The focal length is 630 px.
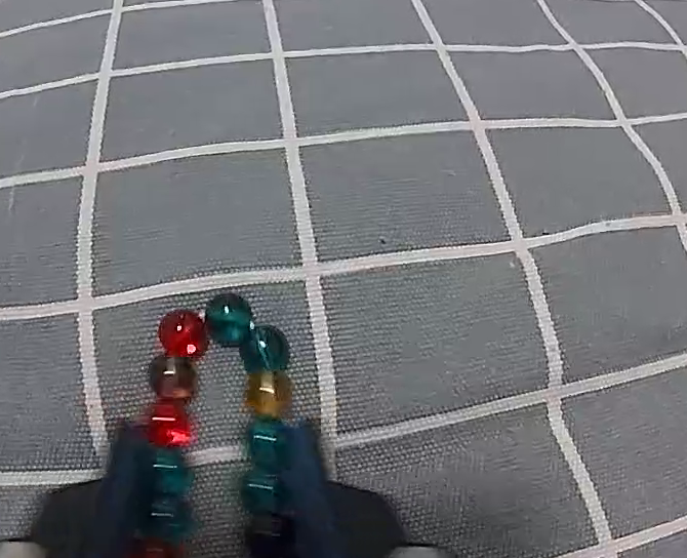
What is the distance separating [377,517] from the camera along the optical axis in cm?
8.9

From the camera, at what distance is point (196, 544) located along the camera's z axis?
103mm

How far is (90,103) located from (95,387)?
0.083 metres

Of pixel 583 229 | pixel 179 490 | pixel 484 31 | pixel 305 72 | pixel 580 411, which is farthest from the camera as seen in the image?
pixel 484 31

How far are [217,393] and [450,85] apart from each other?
0.108 meters

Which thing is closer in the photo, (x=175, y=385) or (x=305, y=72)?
(x=175, y=385)

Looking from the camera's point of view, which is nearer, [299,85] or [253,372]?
[253,372]

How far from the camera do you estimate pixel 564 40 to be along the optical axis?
192 mm

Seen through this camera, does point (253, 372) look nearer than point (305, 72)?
Yes

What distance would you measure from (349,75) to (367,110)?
15 millimetres

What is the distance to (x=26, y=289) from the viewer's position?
12.3 cm

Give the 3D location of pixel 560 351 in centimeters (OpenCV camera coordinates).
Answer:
(4.7, 1.5, 13.0)

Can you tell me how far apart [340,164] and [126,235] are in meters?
0.053

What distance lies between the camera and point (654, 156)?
0.163 m

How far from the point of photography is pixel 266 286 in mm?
130

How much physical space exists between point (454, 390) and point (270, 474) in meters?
0.041

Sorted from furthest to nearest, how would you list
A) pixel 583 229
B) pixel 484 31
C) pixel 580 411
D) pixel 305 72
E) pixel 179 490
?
pixel 484 31 > pixel 305 72 > pixel 583 229 > pixel 580 411 > pixel 179 490

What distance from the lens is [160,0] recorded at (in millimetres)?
188

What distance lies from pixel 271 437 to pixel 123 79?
111 millimetres

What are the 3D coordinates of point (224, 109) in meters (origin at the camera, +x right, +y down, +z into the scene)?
(-0.030, -0.044, 0.158)

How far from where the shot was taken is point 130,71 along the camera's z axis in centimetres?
16.5

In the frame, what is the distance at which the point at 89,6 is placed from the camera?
0.607 feet

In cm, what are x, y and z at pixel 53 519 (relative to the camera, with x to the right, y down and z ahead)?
(-4.0, 3.5, 7.9)
